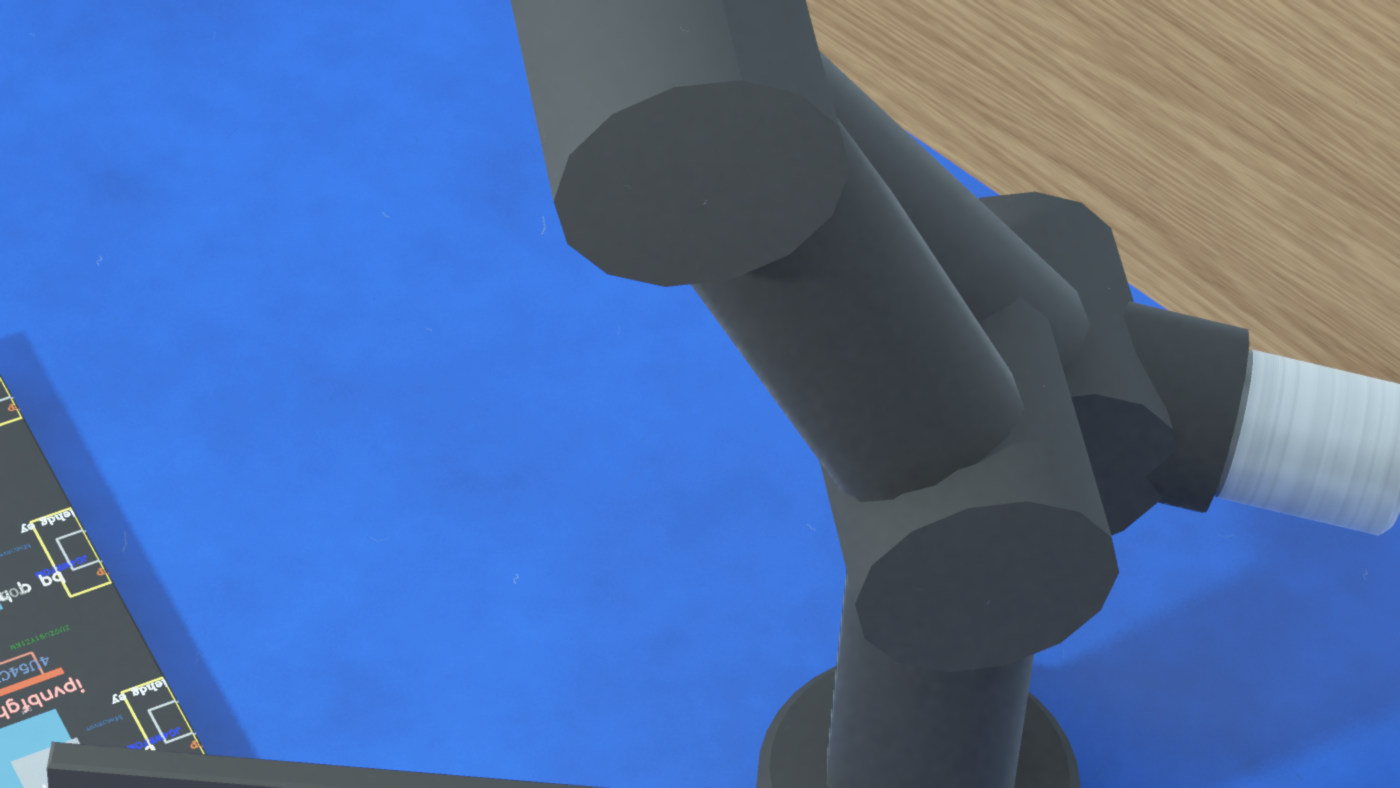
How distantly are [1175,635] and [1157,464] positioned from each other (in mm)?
141

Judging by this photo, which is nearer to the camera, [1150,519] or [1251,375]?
[1251,375]

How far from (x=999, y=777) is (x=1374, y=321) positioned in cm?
149.9

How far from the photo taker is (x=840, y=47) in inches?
131.86

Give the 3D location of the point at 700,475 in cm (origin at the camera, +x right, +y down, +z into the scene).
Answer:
(0.0, 3.0, 192.3)

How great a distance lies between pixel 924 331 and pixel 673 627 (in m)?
0.32

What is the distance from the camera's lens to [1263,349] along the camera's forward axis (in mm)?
3196

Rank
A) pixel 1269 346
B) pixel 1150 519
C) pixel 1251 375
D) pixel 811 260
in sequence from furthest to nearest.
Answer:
pixel 1269 346
pixel 1150 519
pixel 1251 375
pixel 811 260

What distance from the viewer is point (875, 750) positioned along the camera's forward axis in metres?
1.74

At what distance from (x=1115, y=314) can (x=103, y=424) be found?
0.40m

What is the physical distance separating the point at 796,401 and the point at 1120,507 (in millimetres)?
217

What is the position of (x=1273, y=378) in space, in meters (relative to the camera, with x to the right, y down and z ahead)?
(0.195, -0.005, 1.766)

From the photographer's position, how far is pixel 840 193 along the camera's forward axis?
58.63 inches

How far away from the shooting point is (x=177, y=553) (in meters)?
1.89

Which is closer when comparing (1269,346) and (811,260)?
(811,260)

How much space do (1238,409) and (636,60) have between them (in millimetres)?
372

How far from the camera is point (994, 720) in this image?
1730 mm

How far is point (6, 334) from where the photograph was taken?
6.406 feet

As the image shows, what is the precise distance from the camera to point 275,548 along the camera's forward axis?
1891mm

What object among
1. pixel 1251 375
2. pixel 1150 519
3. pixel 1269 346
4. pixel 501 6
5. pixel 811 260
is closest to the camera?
pixel 811 260

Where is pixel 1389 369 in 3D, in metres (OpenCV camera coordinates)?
(0.423, -0.015, 3.190)

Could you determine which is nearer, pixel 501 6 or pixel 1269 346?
pixel 501 6

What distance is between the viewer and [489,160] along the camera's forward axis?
6.633 ft
